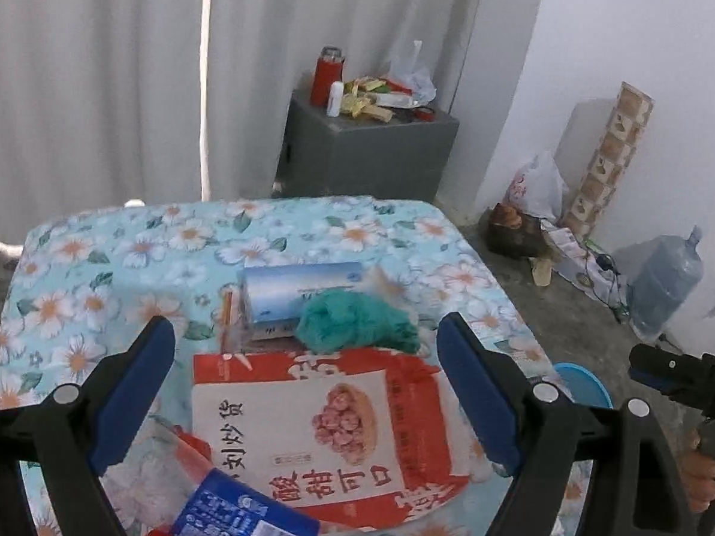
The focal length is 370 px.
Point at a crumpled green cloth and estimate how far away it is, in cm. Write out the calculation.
Pixel: (353, 323)
Opposite edges: (356, 290), (356, 347)
Apparent size = 347 − 290 = 57 px
True size ≈ 4.8 cm
Depth = focal length × true size / apparent size = 370 × 4.8 / 57 = 31.2 cm
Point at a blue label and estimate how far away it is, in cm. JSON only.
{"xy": [240, 529], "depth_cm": 15.0}
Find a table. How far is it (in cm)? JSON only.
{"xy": [77, 260], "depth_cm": 37.8}
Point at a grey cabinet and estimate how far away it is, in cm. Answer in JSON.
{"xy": [365, 153], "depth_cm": 107.5}
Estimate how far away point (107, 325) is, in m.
0.318
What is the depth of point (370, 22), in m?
1.123
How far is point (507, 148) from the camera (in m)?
1.259
